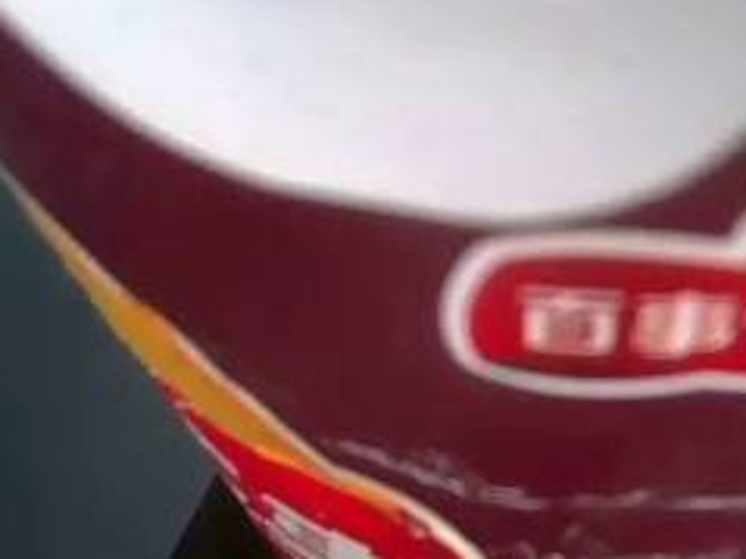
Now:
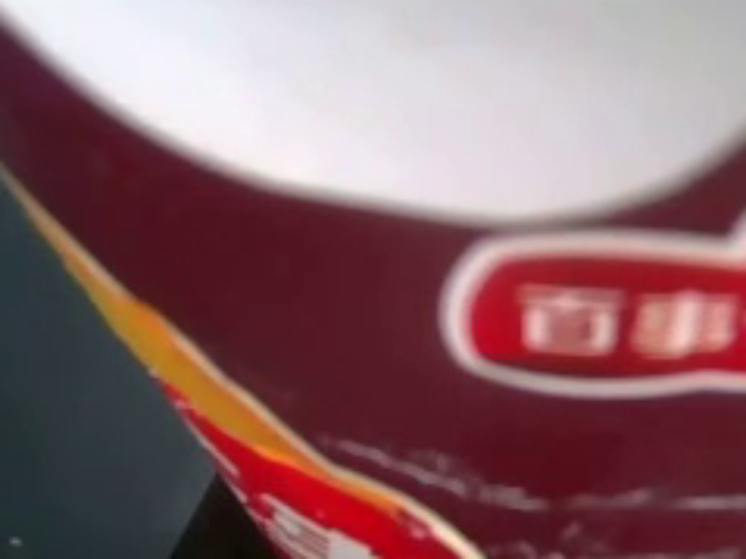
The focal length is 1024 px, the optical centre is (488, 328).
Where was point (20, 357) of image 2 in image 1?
[20, 433]
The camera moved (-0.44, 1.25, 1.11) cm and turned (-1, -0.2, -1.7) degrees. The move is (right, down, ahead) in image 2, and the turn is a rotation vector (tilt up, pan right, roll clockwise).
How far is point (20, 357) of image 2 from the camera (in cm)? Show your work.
Same point in image 1: (20, 433)
Lens distortion: small
With the camera's turn undone = (20, 433) rotated by (1, 0.2, 1.7) degrees = (22, 401)
Parallax in y = 401 − 357 = 44 px
Pixels from centre = 401 − 328 = 73 px
Depth = (focal length × move down − pixels from centre × move ahead) ÷ parallax = (1024 × 1.25 − 73 × 1.11) ÷ 44 = (1280 − 81.03) ÷ 44 = 1198.97 ÷ 44 = 27.2 cm
